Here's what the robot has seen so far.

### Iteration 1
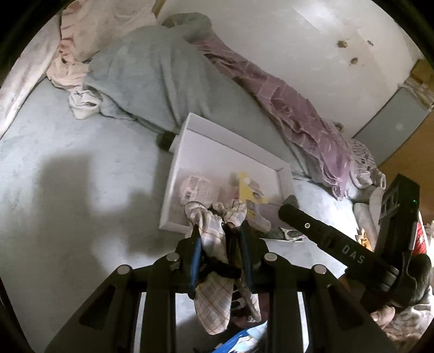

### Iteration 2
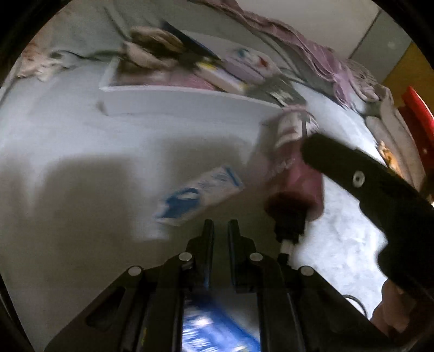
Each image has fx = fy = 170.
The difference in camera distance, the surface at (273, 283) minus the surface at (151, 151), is -81 millimetres.
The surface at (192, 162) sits 148 millimetres from the camera.
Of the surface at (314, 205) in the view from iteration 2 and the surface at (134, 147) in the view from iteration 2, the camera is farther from the surface at (134, 147) in the view from iteration 2.
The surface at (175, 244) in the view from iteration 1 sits 203 millimetres from the camera.
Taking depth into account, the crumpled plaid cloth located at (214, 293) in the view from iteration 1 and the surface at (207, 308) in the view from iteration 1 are 12 millimetres apart.
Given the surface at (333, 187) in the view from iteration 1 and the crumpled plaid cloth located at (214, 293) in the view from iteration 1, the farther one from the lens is the surface at (333, 187) in the view from iteration 1.
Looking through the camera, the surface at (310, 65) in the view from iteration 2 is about 301 millimetres away.
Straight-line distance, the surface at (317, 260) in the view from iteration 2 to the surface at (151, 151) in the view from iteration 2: 197 millimetres.
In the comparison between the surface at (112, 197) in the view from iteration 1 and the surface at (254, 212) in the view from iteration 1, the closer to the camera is the surface at (112, 197) in the view from iteration 1.
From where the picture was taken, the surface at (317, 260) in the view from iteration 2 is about 139 millimetres away.
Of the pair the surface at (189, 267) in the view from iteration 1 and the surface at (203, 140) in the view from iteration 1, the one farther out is the surface at (203, 140) in the view from iteration 1.
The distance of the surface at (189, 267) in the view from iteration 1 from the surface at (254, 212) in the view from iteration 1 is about 186 millimetres.
